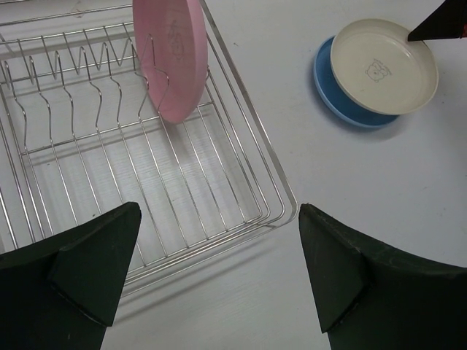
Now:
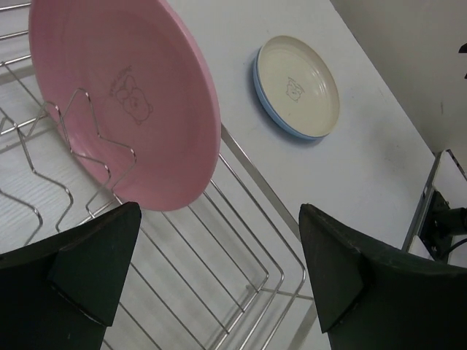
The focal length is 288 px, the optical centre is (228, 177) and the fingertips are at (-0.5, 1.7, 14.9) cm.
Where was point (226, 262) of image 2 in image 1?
[229, 197]
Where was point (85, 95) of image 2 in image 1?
[151, 39]
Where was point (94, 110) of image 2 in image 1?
[155, 49]
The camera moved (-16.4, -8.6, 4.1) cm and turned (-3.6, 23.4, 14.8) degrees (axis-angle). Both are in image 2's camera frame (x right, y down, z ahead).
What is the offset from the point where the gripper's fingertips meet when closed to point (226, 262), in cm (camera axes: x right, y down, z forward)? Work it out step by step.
Same point in image 1: (229, 197)
Lens distortion: small
With the camera's turn undone = (229, 197) rotated by (3.6, -23.4, -14.8) degrees = (109, 195)
Shift in x = 109 - 226 = -117 px
Pixels from centre = 109 - 228 = -119 px
Depth = (focal length · move right - pixels from centre · move ahead) / shift = (288 · (-16.4) - (-119) · 4.1) / (-117) = (-4723.2 - (-487.9)) / (-117) = -4235.3 / (-117) = 36.2 cm
Right of the camera = (x - centre x) · depth / focal length = (226 - 228) · 36.2 / 288 = -0.3 cm
Down from the camera = (y - centre y) · depth / focal length = (262 - 177) · 36.2 / 288 = 10.7 cm
Offset = (right, down, depth) - fingertips = (-0.3, 10.7, 36.2) - (-0.5, 1.7, 14.9) = (0.2, 9.0, 21.3) cm
Between the fingers? no
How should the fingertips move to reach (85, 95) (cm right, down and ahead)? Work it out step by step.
Same point in image 1: (151, 39)
Lens distortion: small
With the camera's turn undone = (151, 39) rotated by (3.6, -23.4, -14.8) degrees = (-56, 25)
Shift in x = -56 - 85 = -141 px
Pixels from centre = -56 - 228 = -284 px
Depth = (focal length · move right - pixels from centre · move ahead) / shift = (288 · (-16.4) - (-284) · 4.1) / (-141) = (-4723.2 - (-1164.4)) / (-141) = -3558.8 / (-141) = 25.2 cm
Right of the camera ≈ -12.6 cm
Down from the camera ≈ -7.3 cm
Offset = (right, down, depth) - fingertips = (-12.6, -7.3, 25.2) - (-0.5, 1.7, 14.9) = (-12.1, -9.0, 10.3) cm
Between the fingers? no
